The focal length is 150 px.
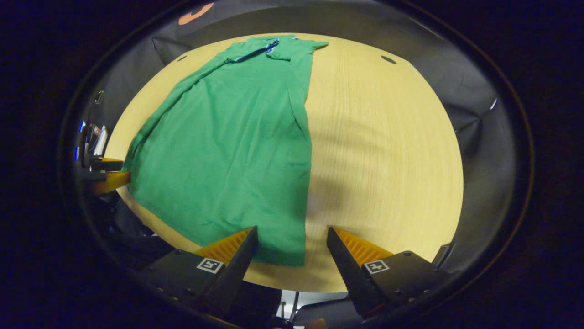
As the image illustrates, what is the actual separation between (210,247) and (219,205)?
0.059m

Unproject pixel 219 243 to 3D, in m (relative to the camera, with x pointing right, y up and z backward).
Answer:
(-0.063, -0.074, -0.099)

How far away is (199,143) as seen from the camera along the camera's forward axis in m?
0.158

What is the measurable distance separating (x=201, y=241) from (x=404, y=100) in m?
0.408

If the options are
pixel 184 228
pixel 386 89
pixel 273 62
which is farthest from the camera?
pixel 273 62

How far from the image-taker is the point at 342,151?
16.0cm

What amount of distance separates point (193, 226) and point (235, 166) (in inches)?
3.98

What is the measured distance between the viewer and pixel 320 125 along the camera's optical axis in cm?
17.1

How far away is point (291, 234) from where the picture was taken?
0.441 ft

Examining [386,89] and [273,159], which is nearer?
[273,159]

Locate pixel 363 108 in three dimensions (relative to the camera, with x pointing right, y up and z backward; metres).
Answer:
(0.104, 0.099, -0.179)

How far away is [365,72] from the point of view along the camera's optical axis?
0.210 meters

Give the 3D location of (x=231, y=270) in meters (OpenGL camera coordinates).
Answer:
(-0.040, -0.075, -0.066)

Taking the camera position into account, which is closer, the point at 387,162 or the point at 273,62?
the point at 387,162

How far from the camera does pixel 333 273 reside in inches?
4.75

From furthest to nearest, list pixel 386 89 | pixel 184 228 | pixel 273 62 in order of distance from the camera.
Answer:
1. pixel 273 62
2. pixel 386 89
3. pixel 184 228

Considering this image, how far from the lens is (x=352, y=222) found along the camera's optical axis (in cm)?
13.7

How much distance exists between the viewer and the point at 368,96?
186 millimetres

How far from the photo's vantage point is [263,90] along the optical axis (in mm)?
186

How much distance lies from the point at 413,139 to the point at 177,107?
0.403m

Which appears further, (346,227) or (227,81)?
(227,81)

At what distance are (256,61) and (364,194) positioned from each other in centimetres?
33.2

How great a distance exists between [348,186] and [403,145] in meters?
0.112
